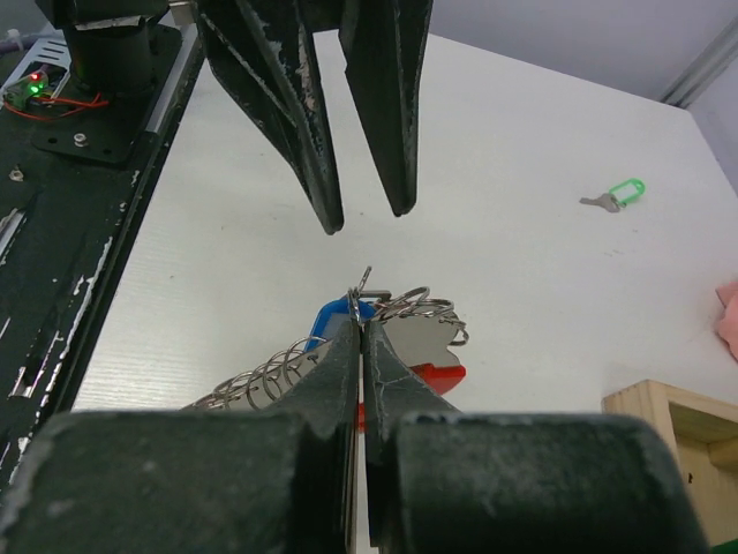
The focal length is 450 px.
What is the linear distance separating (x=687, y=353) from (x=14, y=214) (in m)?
0.577

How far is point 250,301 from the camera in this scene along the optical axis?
334 millimetres

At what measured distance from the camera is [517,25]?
0.651 meters

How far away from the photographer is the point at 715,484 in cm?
35.1

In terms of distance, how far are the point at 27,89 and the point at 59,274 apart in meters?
0.178

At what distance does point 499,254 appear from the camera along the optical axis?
42.7 centimetres

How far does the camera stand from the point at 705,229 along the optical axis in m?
0.540

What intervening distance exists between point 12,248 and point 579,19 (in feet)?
2.402

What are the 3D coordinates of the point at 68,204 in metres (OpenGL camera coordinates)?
(-0.224, 0.055, -0.333)

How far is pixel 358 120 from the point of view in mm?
474

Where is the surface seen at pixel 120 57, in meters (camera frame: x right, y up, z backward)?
(-0.201, 0.179, -0.361)

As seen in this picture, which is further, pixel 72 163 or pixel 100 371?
pixel 72 163

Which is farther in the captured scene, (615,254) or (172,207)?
(615,254)

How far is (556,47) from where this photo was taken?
677 mm

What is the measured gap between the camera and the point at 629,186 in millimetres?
525

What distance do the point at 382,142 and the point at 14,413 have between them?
0.870ft

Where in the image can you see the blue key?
(332, 317)

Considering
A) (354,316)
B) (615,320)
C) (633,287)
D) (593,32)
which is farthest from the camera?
(593,32)
